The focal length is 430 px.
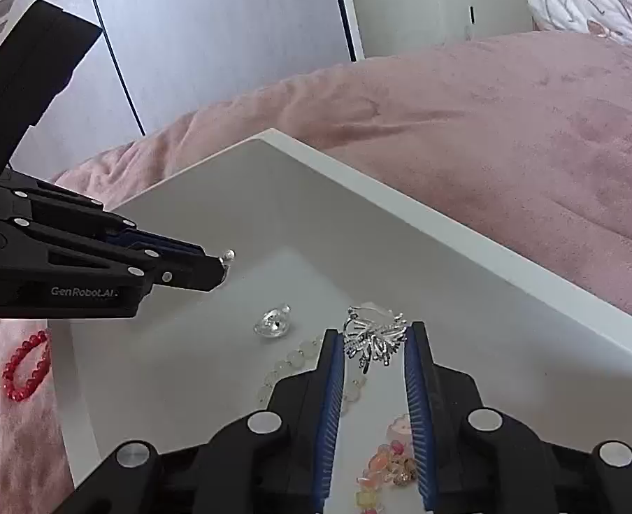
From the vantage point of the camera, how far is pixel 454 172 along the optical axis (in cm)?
36.9

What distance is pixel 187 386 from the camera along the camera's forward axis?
0.882 feet

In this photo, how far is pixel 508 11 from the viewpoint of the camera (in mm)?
1794

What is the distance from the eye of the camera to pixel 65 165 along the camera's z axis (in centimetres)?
160.3

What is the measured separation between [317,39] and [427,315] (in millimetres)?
1626

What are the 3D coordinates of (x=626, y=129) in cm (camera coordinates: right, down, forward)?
(33.5, -13.7, 36.3)

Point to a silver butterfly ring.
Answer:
(373, 335)

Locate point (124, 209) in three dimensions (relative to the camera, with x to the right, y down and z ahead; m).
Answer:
(-0.130, -0.030, 0.267)

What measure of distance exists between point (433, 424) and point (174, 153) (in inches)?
18.72

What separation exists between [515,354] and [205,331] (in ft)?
0.71

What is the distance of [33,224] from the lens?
0.15m

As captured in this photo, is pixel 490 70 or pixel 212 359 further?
pixel 490 70

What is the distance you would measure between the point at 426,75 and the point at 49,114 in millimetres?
1607

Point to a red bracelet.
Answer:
(27,366)

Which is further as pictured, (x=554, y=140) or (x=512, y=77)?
(x=512, y=77)

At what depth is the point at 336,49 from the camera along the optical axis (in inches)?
63.28

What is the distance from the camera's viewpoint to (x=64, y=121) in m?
1.50

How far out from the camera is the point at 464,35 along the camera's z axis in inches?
88.47

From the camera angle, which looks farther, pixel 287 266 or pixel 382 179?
pixel 382 179
